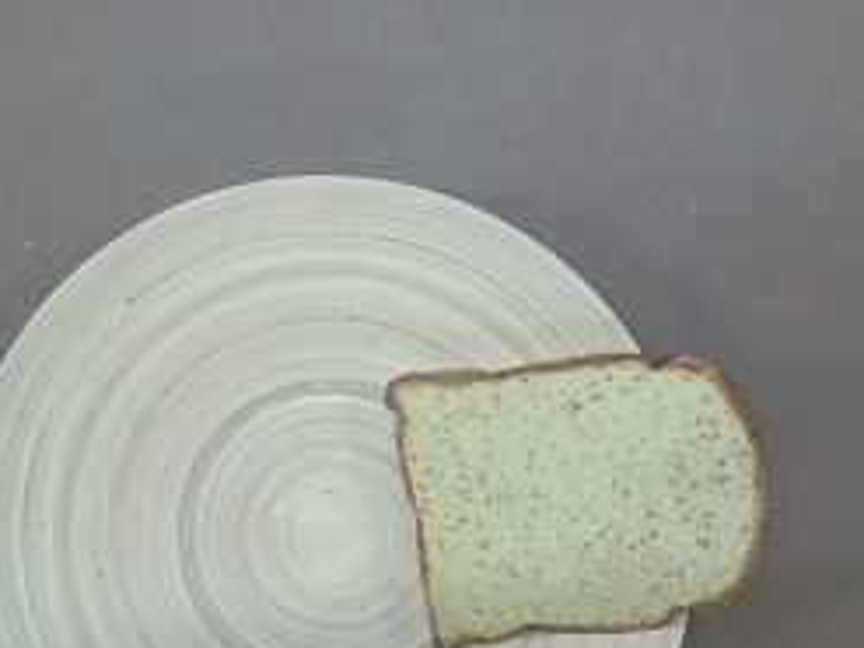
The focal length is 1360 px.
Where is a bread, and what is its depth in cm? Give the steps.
Pixel: (589, 488)
Edge pixels: (419, 514), (760, 477)
Size in pixels = √((760 - 419)² + (514 - 477)²) = 343 px
Real size ≈ 13.7 cm
Depth = focal length × real size / size in pixels = 1360 × 13.7 / 343 = 54.3 cm
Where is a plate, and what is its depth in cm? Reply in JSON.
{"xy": [183, 527], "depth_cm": 57.4}
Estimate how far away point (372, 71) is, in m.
0.563
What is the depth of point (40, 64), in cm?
56.1
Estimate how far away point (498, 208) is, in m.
0.570
